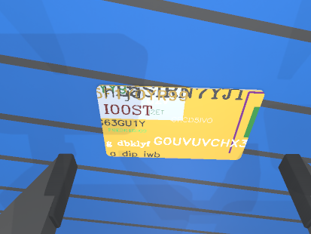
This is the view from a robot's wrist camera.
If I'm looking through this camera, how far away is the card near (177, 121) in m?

Roughly 0.139 metres.

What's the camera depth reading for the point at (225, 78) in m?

Roughly 0.121 metres.

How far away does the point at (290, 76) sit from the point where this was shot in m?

Roughly 0.120 metres.

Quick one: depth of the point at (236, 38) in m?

Roughly 0.108 metres.

